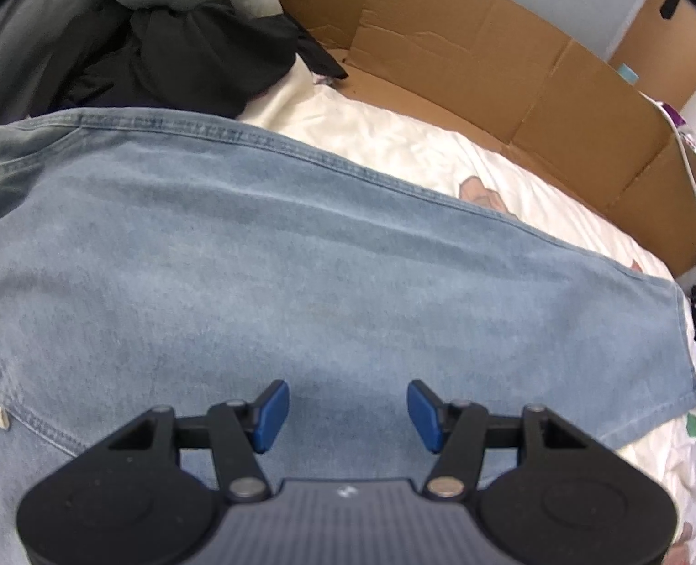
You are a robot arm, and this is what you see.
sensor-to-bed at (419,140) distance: 373 millimetres.
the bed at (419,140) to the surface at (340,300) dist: 259 millimetres.
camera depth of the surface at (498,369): 215 millimetres.
